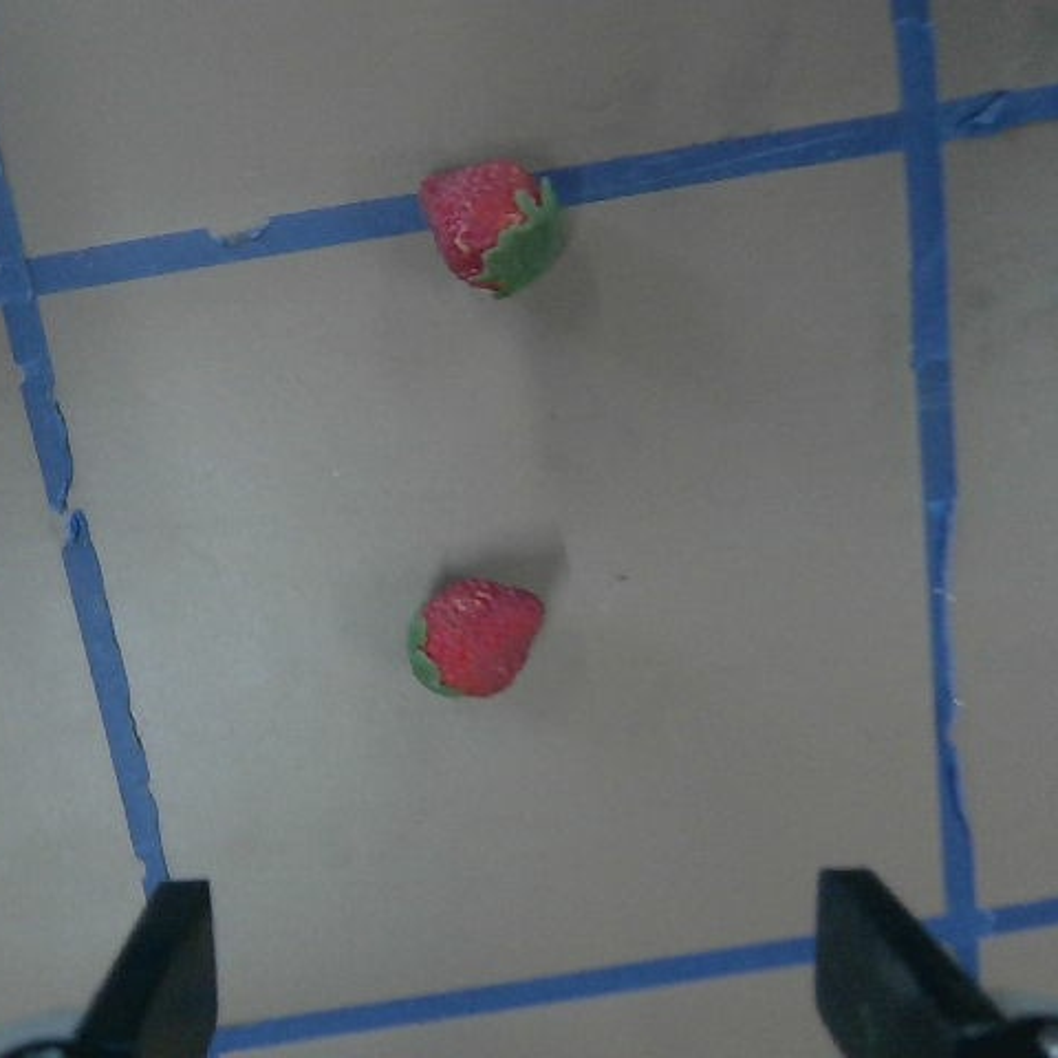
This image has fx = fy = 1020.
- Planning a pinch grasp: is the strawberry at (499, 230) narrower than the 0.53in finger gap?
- no
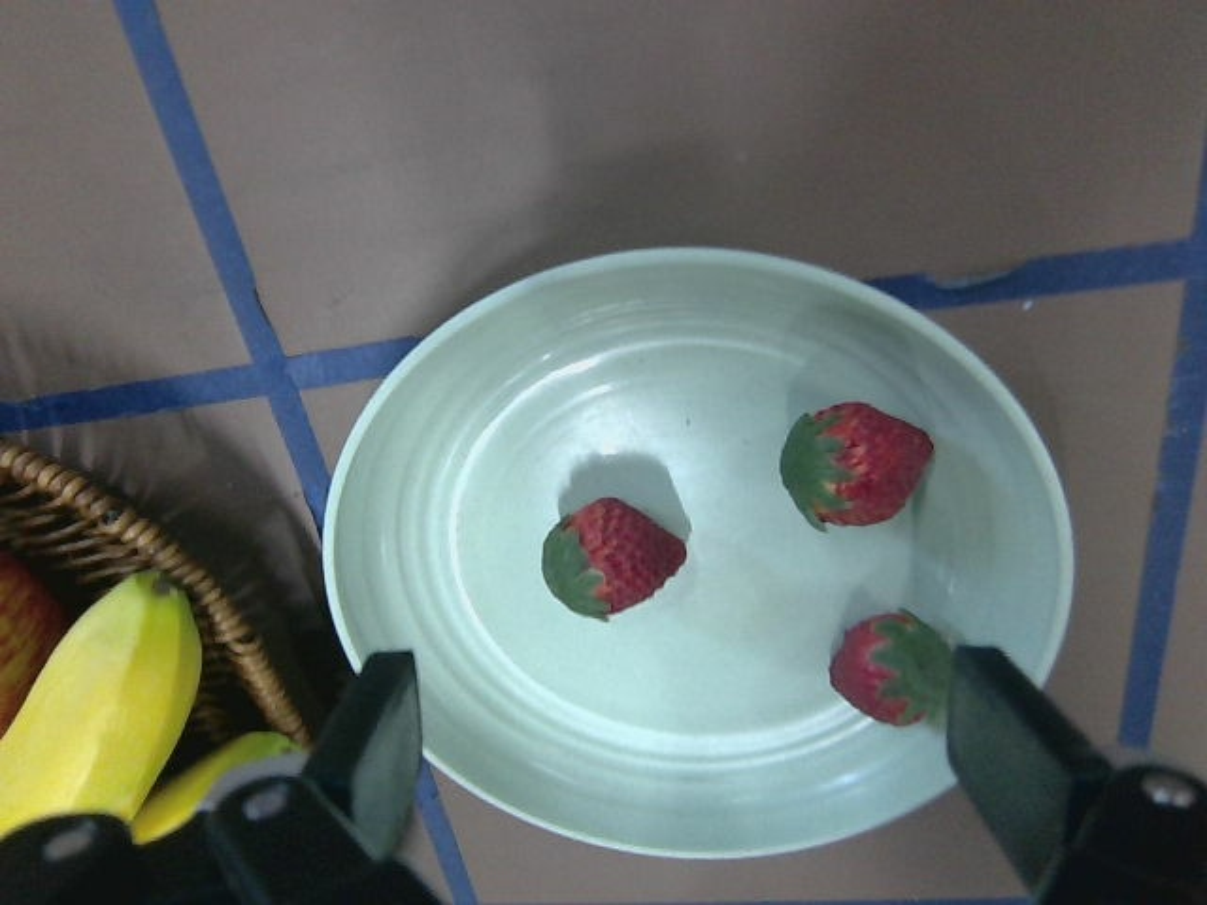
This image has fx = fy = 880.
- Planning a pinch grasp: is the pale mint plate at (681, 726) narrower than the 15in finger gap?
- yes
